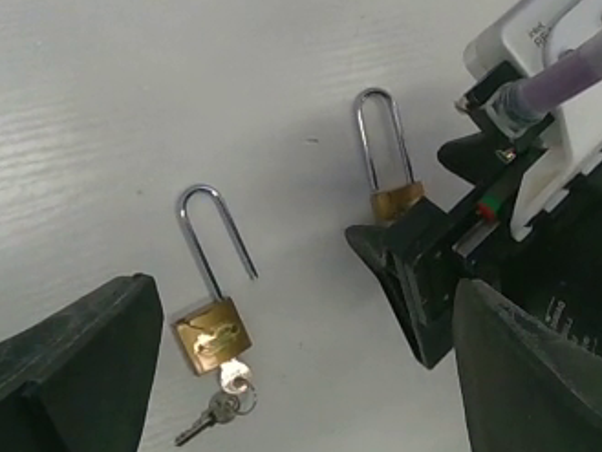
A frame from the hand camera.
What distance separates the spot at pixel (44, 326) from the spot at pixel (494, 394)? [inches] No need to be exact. Around 3 in
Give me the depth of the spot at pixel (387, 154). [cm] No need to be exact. Around 38 cm
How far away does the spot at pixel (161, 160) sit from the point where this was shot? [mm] Around 333 mm
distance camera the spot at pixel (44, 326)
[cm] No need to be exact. Around 11 cm
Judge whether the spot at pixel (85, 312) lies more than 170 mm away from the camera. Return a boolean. False
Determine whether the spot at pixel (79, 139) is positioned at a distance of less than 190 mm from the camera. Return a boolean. False
